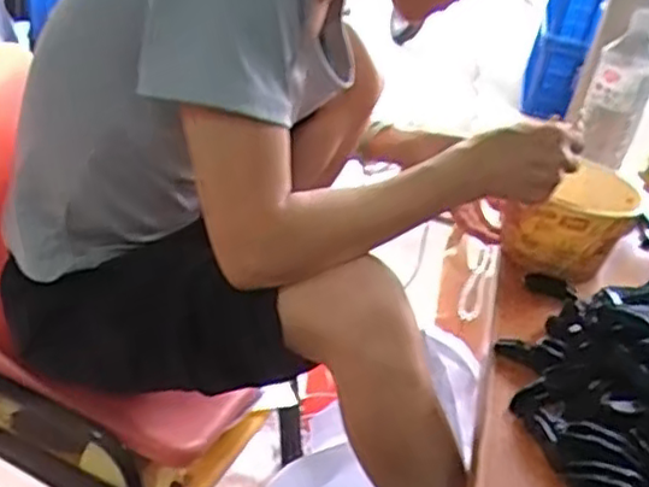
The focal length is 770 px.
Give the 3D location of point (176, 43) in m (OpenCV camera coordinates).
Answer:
(-0.131, -0.177, 0.677)

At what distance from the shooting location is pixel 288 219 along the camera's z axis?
59.1cm

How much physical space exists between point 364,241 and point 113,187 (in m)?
0.237

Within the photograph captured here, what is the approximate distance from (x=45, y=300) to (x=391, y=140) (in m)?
0.422

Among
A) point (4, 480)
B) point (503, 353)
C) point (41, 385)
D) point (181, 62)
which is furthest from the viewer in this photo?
point (4, 480)

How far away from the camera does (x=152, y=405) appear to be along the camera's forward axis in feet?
2.548

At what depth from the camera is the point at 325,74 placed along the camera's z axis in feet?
2.380

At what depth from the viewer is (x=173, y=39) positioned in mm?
676

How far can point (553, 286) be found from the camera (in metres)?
0.745

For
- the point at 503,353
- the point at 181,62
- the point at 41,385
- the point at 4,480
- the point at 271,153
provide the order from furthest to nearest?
the point at 4,480 → the point at 41,385 → the point at 181,62 → the point at 503,353 → the point at 271,153

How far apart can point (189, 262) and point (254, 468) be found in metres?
0.647

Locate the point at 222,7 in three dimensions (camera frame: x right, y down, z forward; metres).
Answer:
(-0.090, -0.207, 0.672)

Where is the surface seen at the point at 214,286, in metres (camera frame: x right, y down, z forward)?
(-0.103, 0.040, 0.715)

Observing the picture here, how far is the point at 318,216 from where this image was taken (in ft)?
1.945

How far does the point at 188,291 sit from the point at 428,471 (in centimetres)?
26.8

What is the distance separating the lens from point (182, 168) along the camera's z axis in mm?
687

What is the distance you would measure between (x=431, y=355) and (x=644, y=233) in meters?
0.294

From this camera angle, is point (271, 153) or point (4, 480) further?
point (4, 480)

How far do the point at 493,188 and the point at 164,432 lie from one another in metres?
0.406

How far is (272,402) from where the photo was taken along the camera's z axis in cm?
99.0

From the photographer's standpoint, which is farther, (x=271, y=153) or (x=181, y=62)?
(x=181, y=62)

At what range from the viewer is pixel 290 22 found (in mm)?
612

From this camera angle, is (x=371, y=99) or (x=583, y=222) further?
(x=371, y=99)
